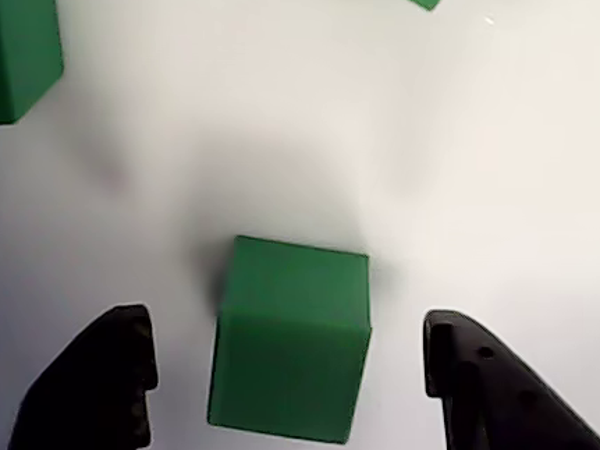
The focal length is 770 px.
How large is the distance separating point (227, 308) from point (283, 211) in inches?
0.89

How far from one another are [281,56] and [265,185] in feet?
0.07

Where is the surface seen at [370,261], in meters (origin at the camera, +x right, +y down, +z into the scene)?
(0.012, 0.006, 0.127)

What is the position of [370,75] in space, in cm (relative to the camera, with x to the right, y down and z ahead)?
(1.1, -2.2, 11.4)

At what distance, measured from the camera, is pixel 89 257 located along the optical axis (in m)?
0.13

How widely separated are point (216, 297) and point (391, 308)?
0.03 metres

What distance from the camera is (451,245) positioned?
12.5cm

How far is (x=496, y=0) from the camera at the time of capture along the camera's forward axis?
0.351ft

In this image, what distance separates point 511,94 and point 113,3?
0.06 meters

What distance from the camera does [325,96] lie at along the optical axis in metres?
0.12

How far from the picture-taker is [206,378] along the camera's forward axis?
0.14 meters

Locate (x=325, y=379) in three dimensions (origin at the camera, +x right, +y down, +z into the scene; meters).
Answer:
(0.004, 0.023, 0.110)

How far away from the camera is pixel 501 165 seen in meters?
0.12

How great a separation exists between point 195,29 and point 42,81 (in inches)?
0.97

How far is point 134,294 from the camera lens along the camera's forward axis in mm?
133

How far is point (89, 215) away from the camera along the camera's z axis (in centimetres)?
12.7

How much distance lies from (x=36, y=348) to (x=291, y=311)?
61mm

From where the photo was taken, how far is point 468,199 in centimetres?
12.1
